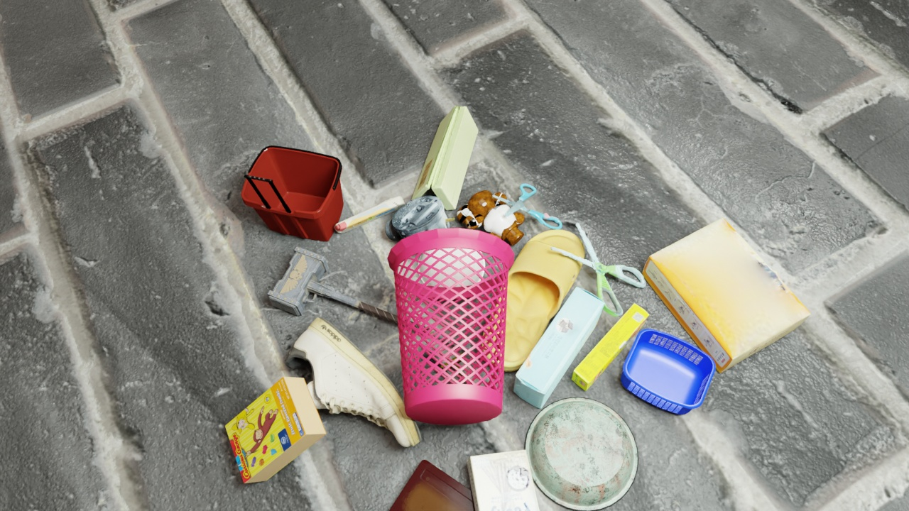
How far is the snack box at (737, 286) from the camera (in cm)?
98.3
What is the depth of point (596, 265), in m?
1.00
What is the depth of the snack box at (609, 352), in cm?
96.8
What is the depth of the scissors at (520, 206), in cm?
108.8
